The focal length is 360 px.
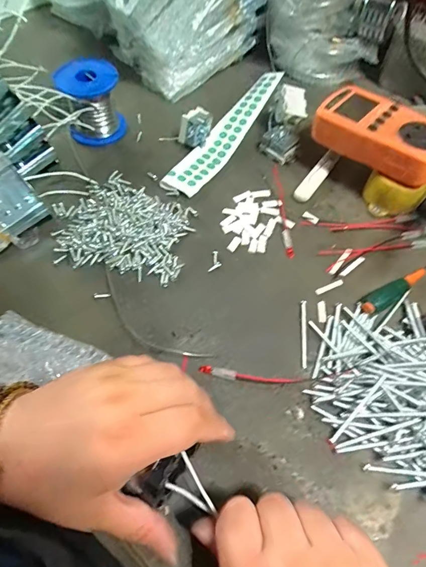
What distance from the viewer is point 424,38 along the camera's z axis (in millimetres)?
454

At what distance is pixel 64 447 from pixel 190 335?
0.448 ft

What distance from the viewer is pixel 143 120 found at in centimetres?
44.2

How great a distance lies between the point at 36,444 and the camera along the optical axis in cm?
19.0

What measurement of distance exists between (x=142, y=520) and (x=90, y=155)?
0.362 m

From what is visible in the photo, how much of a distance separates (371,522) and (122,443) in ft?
0.580

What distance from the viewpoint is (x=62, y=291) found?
12.74 inches

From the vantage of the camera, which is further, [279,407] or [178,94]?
[178,94]

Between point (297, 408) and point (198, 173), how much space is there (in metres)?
0.260

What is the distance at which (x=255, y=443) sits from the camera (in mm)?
258

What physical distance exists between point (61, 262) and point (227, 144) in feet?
0.763

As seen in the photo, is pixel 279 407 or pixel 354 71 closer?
pixel 279 407

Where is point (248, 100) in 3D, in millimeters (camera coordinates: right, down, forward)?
(44, -227, 450)

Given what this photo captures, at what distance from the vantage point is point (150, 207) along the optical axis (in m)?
0.362

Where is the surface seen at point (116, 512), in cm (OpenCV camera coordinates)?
(-5.3, 12.7, 20.1)

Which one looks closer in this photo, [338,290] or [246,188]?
[338,290]

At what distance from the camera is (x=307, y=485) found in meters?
0.248

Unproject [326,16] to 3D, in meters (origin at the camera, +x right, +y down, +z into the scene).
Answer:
(0.145, -0.343, 0.465)

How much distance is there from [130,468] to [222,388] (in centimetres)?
10.3

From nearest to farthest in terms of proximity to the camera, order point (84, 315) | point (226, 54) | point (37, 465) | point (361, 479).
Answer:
point (37, 465) → point (361, 479) → point (84, 315) → point (226, 54)

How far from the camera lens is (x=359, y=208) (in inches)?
14.96

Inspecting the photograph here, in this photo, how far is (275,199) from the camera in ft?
1.261

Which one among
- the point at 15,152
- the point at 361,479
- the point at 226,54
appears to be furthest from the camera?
the point at 226,54
